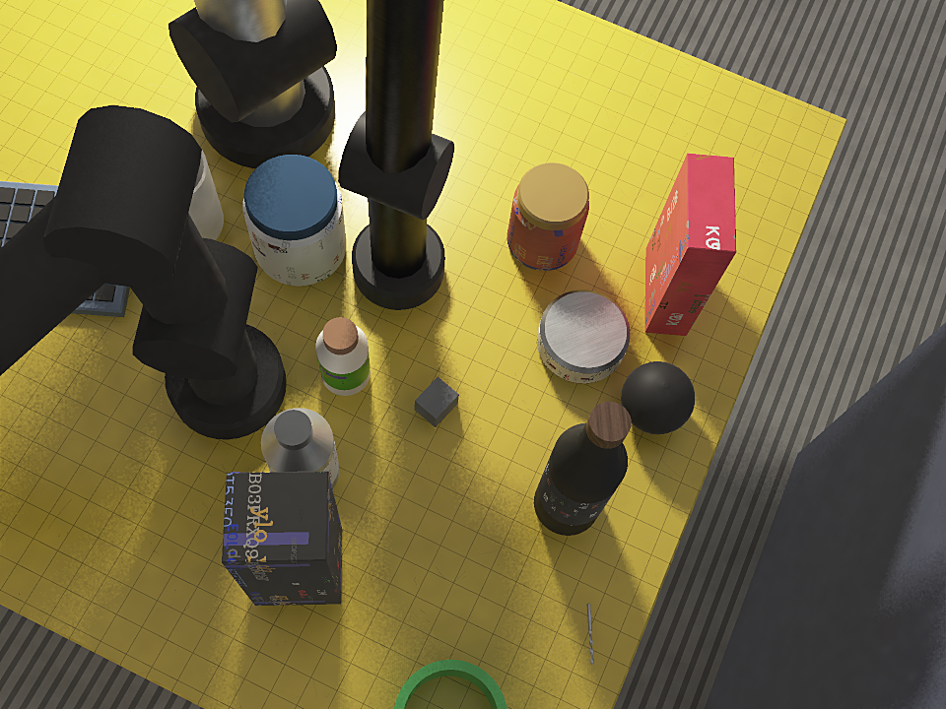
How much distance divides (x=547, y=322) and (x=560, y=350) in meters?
0.030

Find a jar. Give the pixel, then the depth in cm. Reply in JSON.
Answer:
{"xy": [295, 220], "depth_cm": 96.9}

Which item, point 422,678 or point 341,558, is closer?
point 422,678

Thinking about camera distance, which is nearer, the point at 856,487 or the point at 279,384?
the point at 279,384

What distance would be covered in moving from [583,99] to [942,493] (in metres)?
0.561

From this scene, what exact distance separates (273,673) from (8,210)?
0.510 m

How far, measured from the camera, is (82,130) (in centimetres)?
68.7

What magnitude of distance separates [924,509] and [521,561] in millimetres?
494

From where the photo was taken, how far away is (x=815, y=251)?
2125 millimetres

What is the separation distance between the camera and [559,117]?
1.150 m

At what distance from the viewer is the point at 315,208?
3.199ft

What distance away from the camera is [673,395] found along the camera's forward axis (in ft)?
3.180

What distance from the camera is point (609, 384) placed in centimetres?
104.0

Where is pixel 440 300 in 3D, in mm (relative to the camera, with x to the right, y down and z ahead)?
(-31, -52, 1063)

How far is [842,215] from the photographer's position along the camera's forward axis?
2.159m

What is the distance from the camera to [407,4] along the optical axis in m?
0.702

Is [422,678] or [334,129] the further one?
[334,129]

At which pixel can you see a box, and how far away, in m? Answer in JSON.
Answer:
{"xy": [690, 244], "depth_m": 0.900}

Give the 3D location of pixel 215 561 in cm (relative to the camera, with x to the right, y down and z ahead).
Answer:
(-22.4, 18.1, 95.7)
